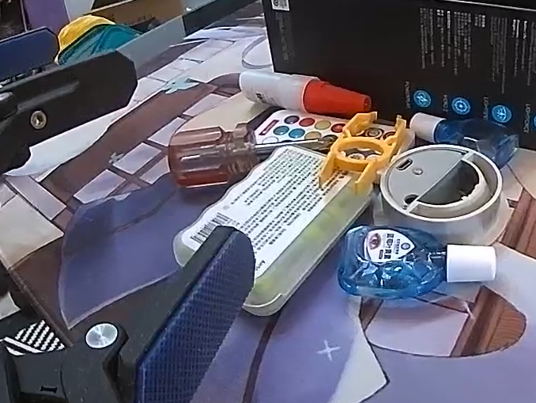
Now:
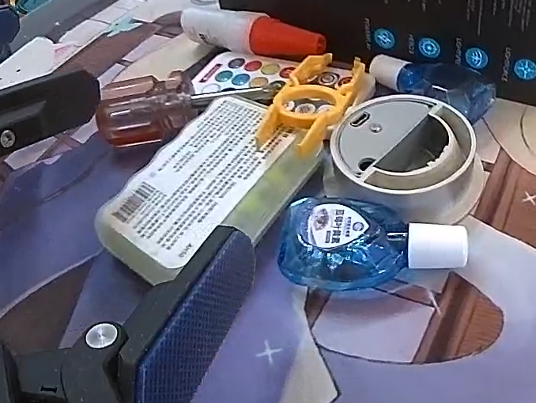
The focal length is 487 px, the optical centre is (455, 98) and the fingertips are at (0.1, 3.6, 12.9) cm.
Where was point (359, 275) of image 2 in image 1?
[406, 284]
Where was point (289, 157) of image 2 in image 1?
[346, 194]
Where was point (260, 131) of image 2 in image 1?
[320, 173]
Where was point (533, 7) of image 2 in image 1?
out of view
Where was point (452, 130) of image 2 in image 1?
[482, 172]
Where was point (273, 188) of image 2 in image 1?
[332, 219]
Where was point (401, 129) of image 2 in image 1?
[439, 171]
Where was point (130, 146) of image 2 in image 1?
[199, 186]
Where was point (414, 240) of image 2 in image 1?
[451, 258]
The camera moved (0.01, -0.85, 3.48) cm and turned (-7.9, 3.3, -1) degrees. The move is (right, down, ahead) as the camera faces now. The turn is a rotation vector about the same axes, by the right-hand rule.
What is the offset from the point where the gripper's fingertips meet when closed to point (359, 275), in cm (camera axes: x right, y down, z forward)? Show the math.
Same point in image 1: (406, 284)
Lens distortion: noticeable, but triangulation still works here
With the camera's turn undone = (406, 284) rotated by (7.9, -3.3, 1) degrees = (377, 210)
Disparity in y = 210 − 275 = -65 px
Pixels from centre = 210 − 98 = 112 px
Depth = (focal length × move down − pixels from centre × move ahead) / disparity = (487 × (-0.85) − 112 × 3.48) / (-65) = (-413.95 − 389.76) / (-65) = -803.71 / (-65) = 12.4 cm
Right of the camera ≈ -2.6 cm
Down from the camera ≈ 4.8 cm
Offset = (right, down, depth) − fingertips = (-2.6, 4.8, 12.4) − (0.1, 3.6, 12.9) = (-2.7, 1.2, -0.5) cm
Between the fingers? maybe
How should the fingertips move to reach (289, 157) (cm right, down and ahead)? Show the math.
Same point in image 1: (346, 194)
Lens distortion: small
With the camera's turn undone = (346, 194) rotated by (7.9, -3.3, 1) degrees = (317, 124)
Disparity in y = 124 − 157 = -33 px
Pixels from centre = 124 − 98 = 26 px
Depth = (focal length × move down − pixels from centre × move ahead) / disparity = (487 × (-0.85) − 26 × 3.48) / (-33) = (-413.95 − 90.48) / (-33) = -504.43 / (-33) = 15.3 cm
Right of the camera ≈ -5.5 cm
Down from the camera ≈ 1.9 cm
Offset = (right, down, depth) − fingertips = (-5.5, 1.9, 15.3) − (0.1, 3.6, 12.9) = (-5.6, -1.7, 2.4) cm
Between the fingers? no
